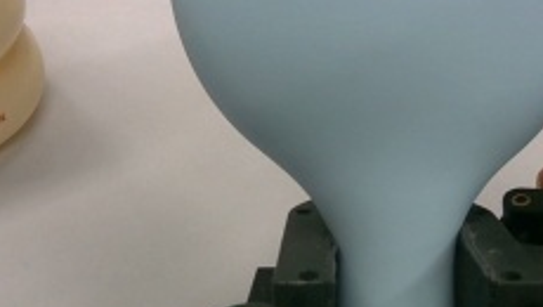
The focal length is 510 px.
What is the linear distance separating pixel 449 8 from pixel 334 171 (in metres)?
0.031

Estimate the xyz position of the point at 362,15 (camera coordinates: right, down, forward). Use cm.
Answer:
(1.4, -2.0, 7.7)

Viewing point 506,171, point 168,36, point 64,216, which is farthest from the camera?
point 168,36

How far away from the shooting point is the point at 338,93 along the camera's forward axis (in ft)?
0.266

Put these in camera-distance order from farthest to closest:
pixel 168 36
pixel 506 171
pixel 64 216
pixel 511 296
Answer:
pixel 168 36, pixel 506 171, pixel 64 216, pixel 511 296

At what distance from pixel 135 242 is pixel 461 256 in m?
0.149

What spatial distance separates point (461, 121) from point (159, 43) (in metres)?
0.241

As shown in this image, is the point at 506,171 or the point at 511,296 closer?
the point at 511,296

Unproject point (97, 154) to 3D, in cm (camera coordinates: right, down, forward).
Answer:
(-7.4, 0.1, 23.5)

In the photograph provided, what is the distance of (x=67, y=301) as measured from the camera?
185 millimetres

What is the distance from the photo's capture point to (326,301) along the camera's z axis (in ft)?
0.246

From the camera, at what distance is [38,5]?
0.309 meters

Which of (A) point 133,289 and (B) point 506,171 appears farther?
(B) point 506,171

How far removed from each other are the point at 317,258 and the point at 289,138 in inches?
0.80

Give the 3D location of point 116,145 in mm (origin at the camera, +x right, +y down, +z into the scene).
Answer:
(-67, -3, 240)

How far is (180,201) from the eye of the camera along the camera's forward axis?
22.2 centimetres

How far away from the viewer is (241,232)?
0.213m

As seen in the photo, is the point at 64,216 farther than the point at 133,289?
Yes

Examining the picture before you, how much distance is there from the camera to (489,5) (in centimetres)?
7.6

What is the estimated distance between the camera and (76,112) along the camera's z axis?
253mm

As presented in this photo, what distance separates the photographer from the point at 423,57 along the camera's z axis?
0.256ft

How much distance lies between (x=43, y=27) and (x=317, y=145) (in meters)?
0.253
